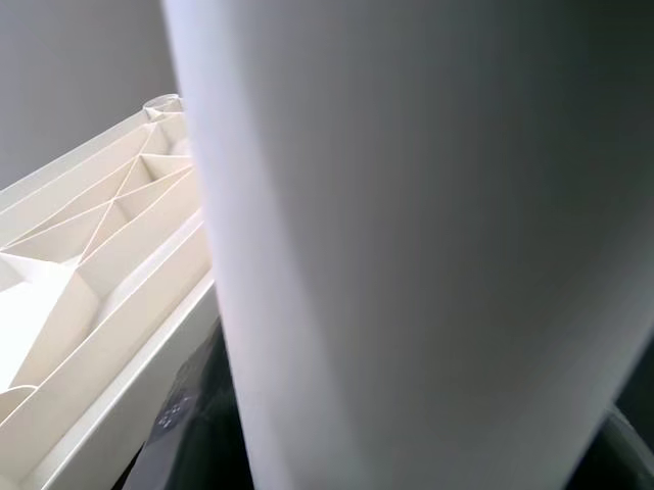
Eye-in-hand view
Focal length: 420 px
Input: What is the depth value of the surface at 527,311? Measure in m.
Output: Approx. 0.046m
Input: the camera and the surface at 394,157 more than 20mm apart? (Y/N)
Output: Y
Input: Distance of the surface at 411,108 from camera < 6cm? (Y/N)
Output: Y
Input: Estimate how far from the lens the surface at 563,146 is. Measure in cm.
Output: Approx. 4.0cm
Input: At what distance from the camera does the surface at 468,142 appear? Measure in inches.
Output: Approx. 1.6in
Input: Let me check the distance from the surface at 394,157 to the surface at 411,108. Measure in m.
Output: Approx. 0.005m
